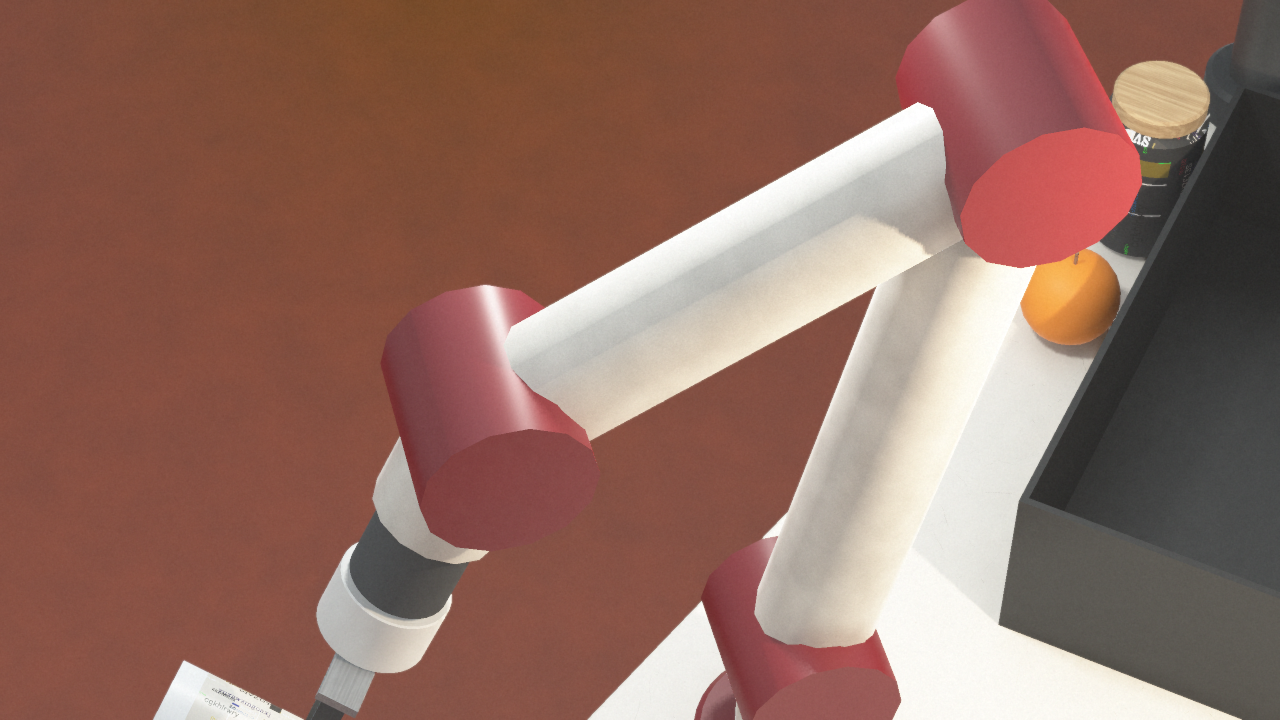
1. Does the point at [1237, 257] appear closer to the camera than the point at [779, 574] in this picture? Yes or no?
no
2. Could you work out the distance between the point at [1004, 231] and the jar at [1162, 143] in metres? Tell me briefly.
About 0.60 m, straight-line.
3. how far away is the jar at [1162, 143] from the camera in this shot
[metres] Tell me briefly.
It's roughly 1.93 m from the lens.
